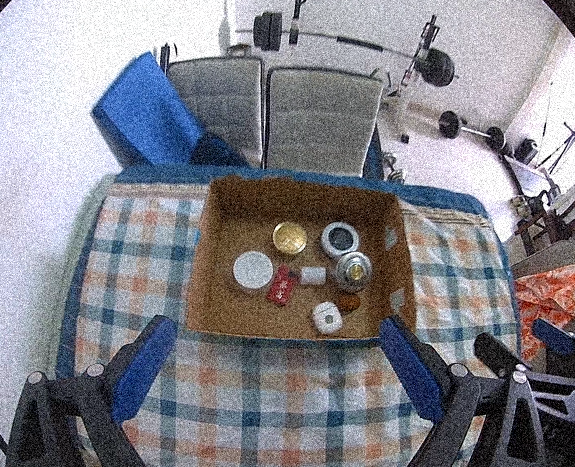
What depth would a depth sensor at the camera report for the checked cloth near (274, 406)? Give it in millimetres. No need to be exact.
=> 344 millimetres
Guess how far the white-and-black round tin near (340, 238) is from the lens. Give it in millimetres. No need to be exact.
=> 472 millimetres
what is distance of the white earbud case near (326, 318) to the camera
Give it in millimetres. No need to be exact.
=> 405 millimetres
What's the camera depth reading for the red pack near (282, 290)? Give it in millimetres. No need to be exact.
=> 436 millimetres
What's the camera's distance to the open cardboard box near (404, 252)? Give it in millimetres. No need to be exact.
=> 397 millimetres
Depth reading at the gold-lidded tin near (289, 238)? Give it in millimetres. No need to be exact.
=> 461 millimetres
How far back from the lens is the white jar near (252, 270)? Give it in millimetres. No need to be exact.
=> 415 millimetres
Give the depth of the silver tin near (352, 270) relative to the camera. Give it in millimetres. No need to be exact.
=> 405 millimetres
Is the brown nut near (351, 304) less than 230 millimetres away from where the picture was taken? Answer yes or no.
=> no
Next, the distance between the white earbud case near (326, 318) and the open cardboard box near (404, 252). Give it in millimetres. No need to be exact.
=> 177 millimetres
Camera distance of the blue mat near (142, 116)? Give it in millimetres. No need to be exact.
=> 630 millimetres
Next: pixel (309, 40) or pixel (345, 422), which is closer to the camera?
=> pixel (345, 422)
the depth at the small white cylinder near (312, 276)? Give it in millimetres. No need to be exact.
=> 439 millimetres
